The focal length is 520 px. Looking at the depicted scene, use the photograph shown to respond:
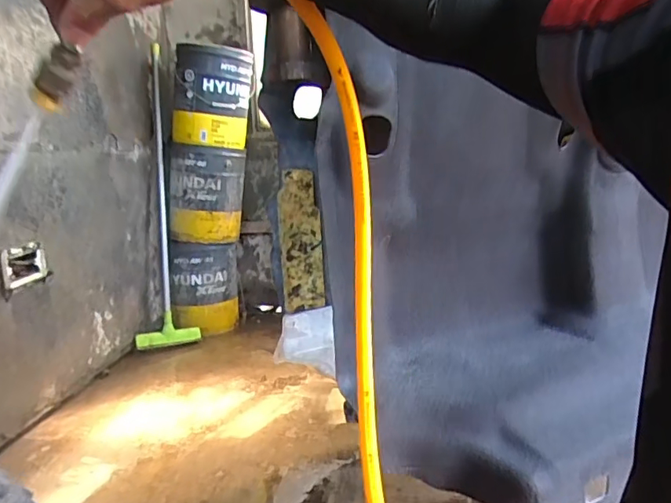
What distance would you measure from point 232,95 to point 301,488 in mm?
1446

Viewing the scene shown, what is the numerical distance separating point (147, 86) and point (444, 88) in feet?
4.76

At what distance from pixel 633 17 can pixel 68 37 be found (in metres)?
0.35

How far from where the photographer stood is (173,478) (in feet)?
3.94

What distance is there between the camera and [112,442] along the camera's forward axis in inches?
53.99

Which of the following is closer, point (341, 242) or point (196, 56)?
point (341, 242)

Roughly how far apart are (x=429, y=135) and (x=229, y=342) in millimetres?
1397

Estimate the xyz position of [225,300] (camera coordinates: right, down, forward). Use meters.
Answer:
(-0.441, 0.195, 2.143)

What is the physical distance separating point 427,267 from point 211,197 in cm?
131.7

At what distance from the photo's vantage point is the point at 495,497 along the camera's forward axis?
28.75 inches

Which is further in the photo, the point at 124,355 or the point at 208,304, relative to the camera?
the point at 208,304

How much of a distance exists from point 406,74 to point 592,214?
528 millimetres

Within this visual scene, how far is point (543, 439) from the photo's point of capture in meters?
0.77

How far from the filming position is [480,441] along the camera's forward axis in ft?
2.51

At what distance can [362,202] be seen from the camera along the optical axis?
1.547ft

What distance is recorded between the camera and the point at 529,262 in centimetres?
102.2

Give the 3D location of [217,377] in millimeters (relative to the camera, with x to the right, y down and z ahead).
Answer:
(-378, 408, 1727)

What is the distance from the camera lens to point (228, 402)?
154.3 cm

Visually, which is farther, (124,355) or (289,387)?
(124,355)

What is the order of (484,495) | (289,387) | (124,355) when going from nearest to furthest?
1. (484,495)
2. (289,387)
3. (124,355)

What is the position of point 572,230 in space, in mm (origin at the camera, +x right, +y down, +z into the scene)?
(488, -44, 1039)

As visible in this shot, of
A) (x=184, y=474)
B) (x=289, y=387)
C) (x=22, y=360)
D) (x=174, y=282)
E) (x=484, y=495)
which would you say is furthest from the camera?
(x=174, y=282)

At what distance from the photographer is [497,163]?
97.8 cm
